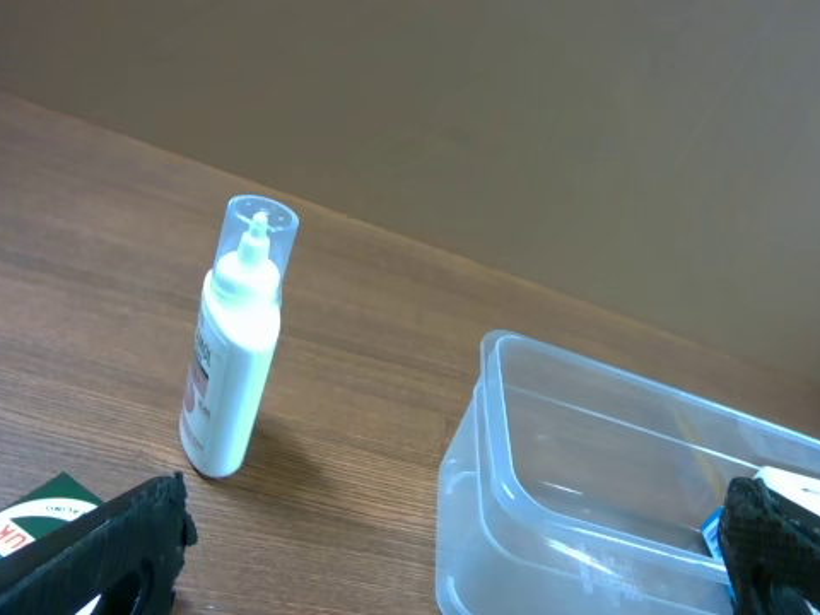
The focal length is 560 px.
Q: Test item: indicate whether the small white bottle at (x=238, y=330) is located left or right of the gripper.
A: left
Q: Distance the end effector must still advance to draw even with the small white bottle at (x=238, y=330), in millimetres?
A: approx. 136 millimeters
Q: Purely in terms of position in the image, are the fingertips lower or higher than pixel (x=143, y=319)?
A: lower
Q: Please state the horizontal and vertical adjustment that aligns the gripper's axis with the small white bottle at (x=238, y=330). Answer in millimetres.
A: left: 93 millimeters, down: 40 millimeters
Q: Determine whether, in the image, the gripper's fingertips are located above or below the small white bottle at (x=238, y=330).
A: below
